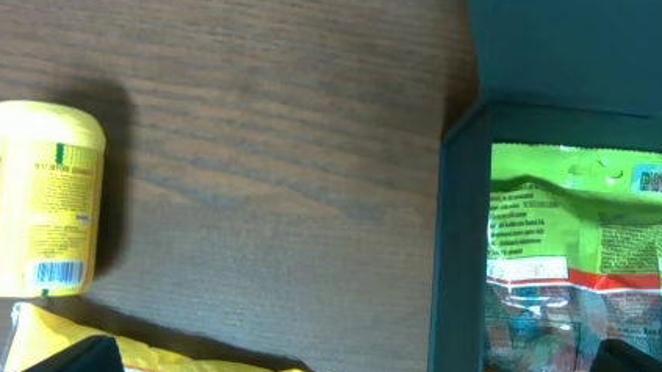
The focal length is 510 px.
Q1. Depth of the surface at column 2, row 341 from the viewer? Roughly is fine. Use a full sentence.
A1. The z-distance from the camera to the surface at column 2, row 341 is 28 centimeters.

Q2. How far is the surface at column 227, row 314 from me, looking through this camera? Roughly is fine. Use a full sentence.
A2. The surface at column 227, row 314 sits 29 centimeters from the camera.

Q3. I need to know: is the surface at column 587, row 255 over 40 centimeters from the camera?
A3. No.

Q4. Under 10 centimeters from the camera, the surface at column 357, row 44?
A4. No.

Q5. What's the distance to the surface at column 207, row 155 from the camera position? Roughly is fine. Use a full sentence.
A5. The surface at column 207, row 155 sits 30 centimeters from the camera.

